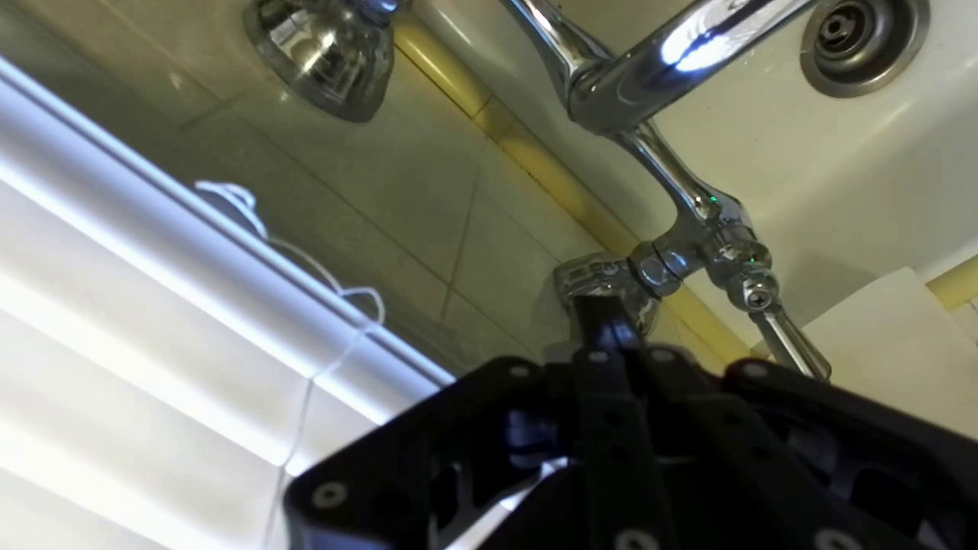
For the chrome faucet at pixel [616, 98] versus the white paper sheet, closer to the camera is the chrome faucet.
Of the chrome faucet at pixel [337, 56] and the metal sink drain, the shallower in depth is the chrome faucet.
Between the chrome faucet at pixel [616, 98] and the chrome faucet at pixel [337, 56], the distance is 0.12 meters.
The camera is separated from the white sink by 0.57 meters.
